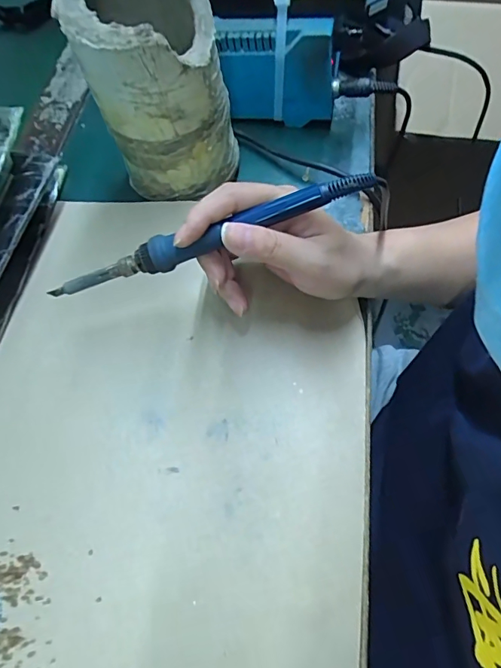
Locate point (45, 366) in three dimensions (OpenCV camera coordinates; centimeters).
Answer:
(-15.0, 2.4, 34.8)

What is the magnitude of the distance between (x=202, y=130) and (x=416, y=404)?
0.27 m

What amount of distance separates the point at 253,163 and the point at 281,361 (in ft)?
0.67

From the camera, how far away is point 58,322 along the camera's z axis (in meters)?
0.36

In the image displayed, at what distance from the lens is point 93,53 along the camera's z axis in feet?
0.93

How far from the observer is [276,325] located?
1.119 ft

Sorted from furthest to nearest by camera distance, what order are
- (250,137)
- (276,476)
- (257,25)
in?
(250,137), (257,25), (276,476)

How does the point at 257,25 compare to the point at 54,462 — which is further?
the point at 257,25

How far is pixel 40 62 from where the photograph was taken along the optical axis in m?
0.62

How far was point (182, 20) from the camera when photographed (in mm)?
332

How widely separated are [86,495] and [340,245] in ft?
0.75

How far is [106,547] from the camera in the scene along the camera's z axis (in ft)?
0.96

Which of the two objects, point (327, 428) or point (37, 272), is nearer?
point (327, 428)

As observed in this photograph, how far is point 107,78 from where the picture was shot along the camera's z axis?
0.30 meters

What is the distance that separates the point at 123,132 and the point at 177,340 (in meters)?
0.16

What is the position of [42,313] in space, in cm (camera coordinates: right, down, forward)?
(-16.0, -1.6, 36.4)

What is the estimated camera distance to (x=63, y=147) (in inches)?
17.68

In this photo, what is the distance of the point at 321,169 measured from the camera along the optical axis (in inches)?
16.13

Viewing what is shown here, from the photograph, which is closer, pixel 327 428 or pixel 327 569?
pixel 327 569

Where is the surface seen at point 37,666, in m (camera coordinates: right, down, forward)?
(-0.118, 0.184, 0.268)

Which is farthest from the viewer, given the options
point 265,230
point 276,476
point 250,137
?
point 250,137

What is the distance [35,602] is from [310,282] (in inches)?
9.79

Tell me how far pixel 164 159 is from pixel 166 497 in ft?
0.80
